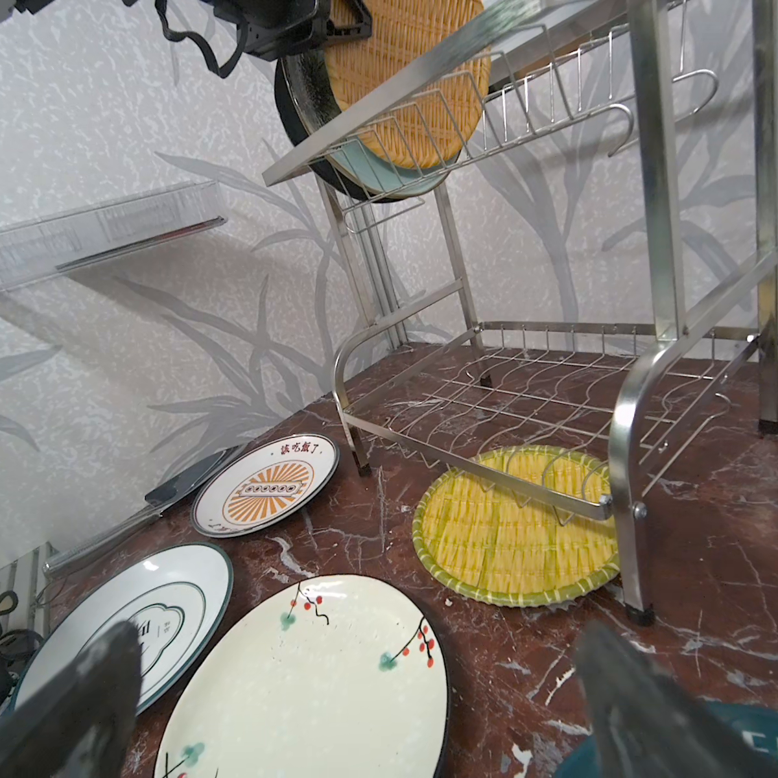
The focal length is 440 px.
**Question:** Is the plate located at <316, 692> leftward or rightward of the gripper?
**Answer:** Left

**Question:** Question for the scene: gripper goes 7.1 centimeters ahead in its facing direction — is the plate located at <316, 692> still beyond it? Write 1 for yes and 0 for no.
**Answer:** 1

